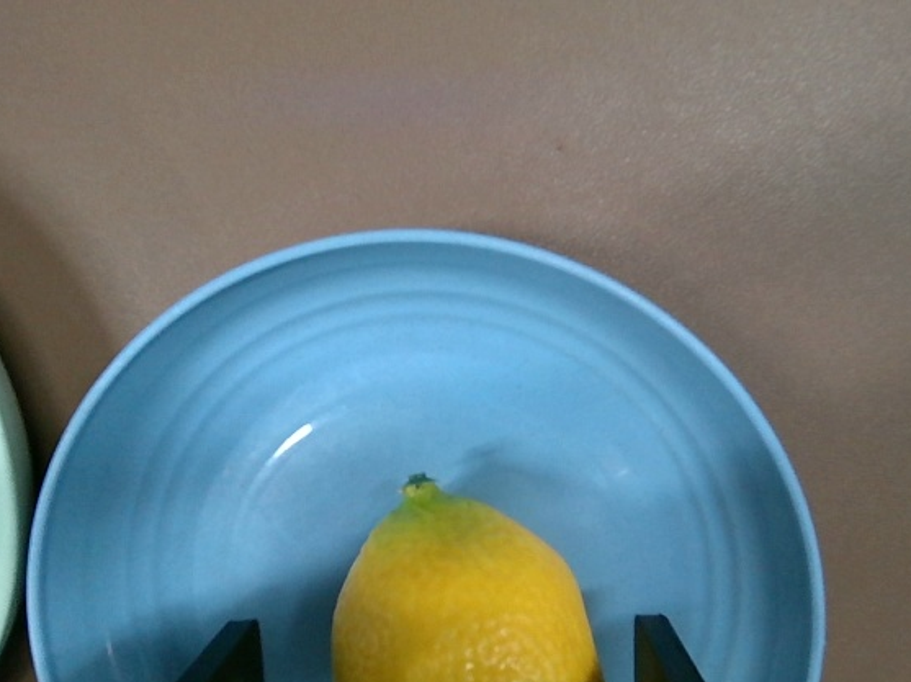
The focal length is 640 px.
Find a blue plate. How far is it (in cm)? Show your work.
Pixel: (179, 475)
Opposite edges: (34, 523), (801, 487)
Apparent size = √((801 − 34)² + (523 − 487)²) = 768 px
Real size ≈ 18.4 cm
Depth = focal length × real size ÷ apparent size = 640 × 18.4 ÷ 768 = 15.3 cm
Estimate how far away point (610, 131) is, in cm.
16.2
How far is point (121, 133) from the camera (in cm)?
16.7
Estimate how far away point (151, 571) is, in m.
0.169
